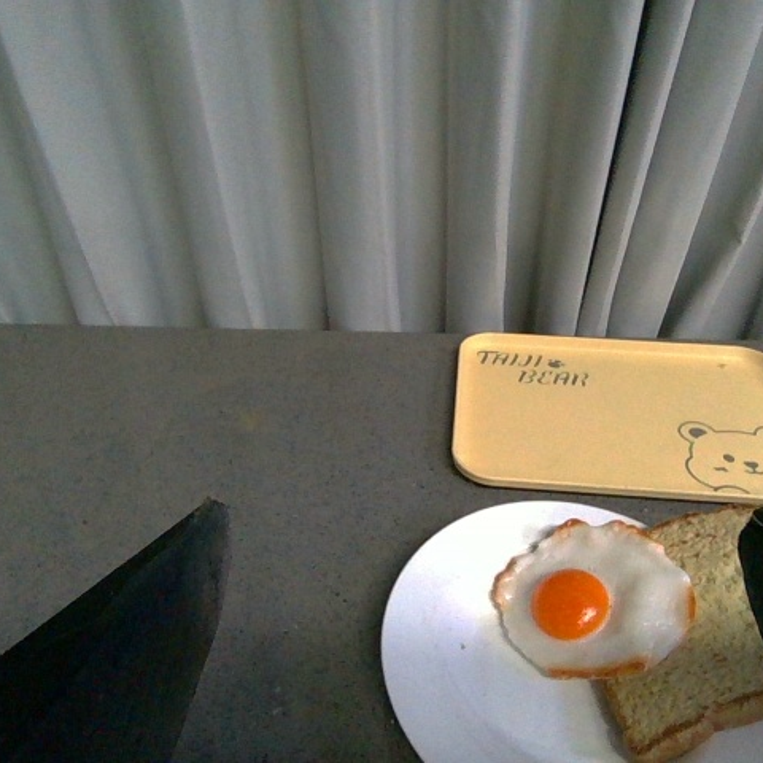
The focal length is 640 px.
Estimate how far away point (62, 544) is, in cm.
42.5
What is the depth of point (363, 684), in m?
0.338
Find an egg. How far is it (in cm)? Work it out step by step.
Position in the image: (592, 601)
Edge pixels: (533, 663), (654, 542)
Size in pixels = √((654 − 533)² + (663 − 542)²) = 171 px
True size ≈ 9.4 cm
Distance = focal length × true size / size in pixels = 640 × 9.4 / 171 = 35.2 cm
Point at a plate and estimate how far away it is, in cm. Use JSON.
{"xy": [457, 652], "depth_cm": 35.2}
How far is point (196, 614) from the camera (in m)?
0.088
